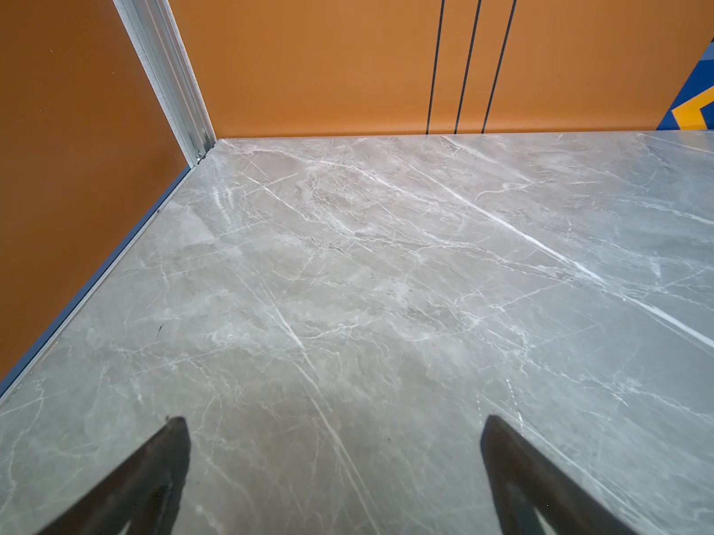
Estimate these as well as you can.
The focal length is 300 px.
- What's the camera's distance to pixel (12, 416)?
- Looks like 17.5 centimetres.
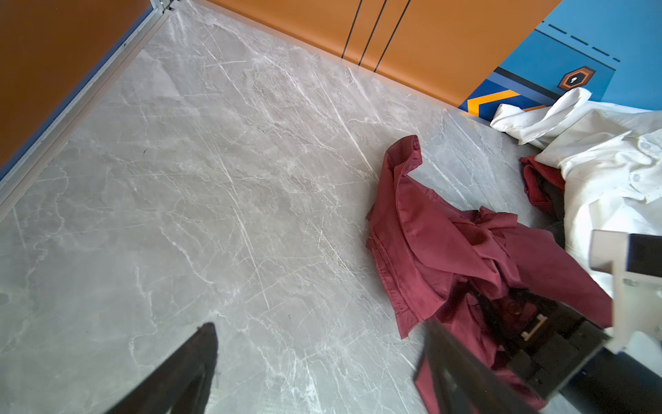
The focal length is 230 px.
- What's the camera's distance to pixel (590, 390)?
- Looks like 17.3 centimetres.
